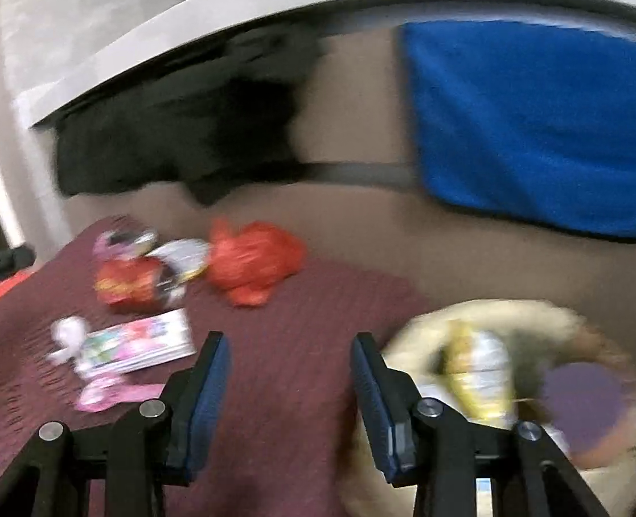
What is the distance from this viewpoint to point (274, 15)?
0.886 feet

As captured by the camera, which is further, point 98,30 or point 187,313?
point 98,30

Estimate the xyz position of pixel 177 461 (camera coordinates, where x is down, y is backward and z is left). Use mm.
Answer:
(44, -62, 29)

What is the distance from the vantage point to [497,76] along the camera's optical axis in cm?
22.2

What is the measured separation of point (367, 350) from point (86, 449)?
8.4 centimetres

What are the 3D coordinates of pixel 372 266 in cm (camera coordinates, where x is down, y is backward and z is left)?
(0.9, -39.0, -6.1)

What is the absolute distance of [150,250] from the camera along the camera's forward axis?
51.2 centimetres

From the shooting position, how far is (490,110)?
238 mm

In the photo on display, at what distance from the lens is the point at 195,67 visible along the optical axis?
343 millimetres

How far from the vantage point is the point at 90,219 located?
2.336ft

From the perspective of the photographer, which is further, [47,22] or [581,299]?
[47,22]

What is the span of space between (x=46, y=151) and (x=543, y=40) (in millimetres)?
1061

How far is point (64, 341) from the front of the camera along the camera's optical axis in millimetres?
293

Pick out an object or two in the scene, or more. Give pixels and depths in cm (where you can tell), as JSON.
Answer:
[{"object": "purple sponge", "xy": [585, 400]}, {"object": "blue towel", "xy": [575, 148], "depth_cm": 21.5}, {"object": "yellow-and-white wrapper", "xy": [477, 366], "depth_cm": 25.2}]

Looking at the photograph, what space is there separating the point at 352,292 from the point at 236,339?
0.417 feet

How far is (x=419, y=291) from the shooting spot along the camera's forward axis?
37.2 centimetres

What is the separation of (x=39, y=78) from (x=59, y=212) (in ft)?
1.305

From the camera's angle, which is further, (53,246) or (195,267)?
(53,246)
